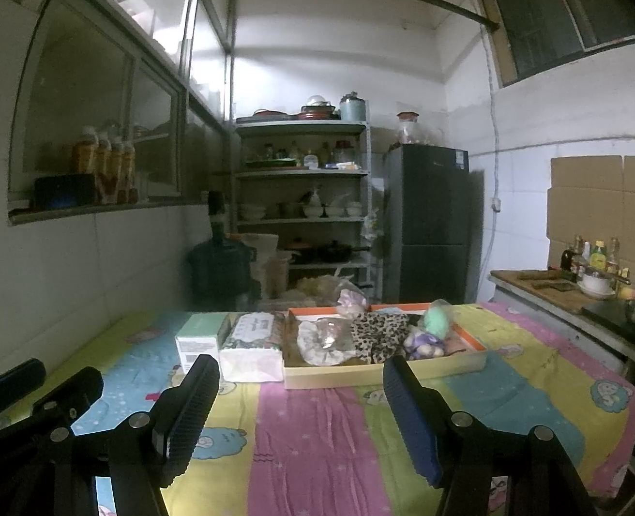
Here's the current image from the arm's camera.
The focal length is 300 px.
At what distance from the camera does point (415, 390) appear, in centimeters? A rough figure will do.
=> Depth: 9 centimeters.
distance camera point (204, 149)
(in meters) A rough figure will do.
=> About 1.83 meters.
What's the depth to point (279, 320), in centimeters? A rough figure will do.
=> Roughly 47 centimeters.
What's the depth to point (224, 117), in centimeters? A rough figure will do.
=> Maybe 226 centimeters.
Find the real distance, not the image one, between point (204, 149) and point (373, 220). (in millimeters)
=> Roughly 1292 millimeters.
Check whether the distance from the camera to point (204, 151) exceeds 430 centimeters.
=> No.
